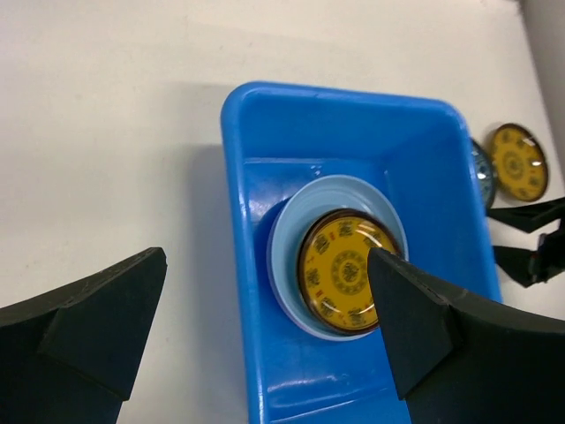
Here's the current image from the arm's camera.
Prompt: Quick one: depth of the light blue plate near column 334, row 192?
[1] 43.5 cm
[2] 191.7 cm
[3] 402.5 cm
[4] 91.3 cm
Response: [1]

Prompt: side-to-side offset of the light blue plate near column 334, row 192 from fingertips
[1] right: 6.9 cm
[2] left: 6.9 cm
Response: [1]

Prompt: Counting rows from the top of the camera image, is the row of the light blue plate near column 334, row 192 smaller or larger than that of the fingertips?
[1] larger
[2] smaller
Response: [2]

